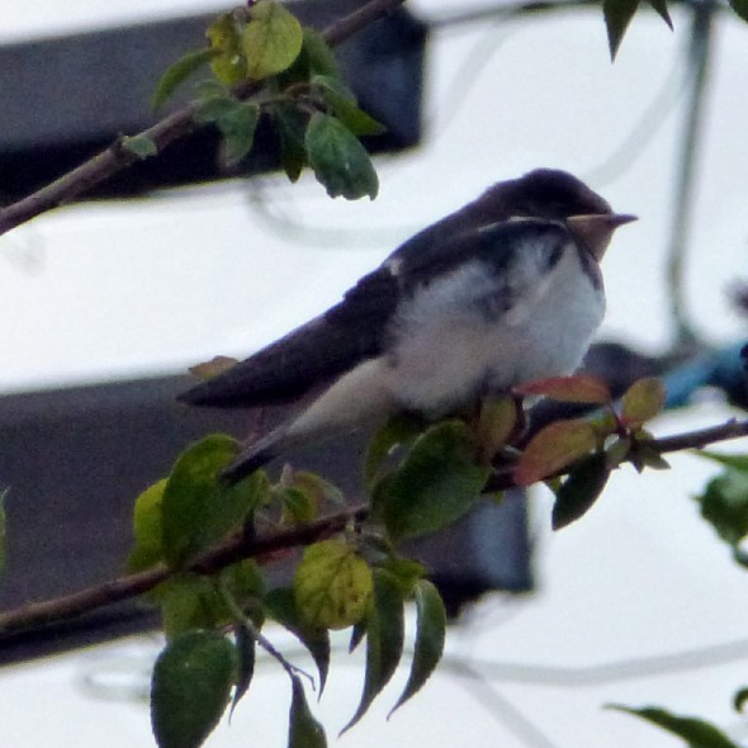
Please determine whether point x=187, y=165 is closer to the camera than point x=427, y=472.
No.
Is the bird at x=439, y=321 set back farther from the camera than point x=725, y=372?
No.
What distance is point x=175, y=587 from the camera at?
34.8 inches.
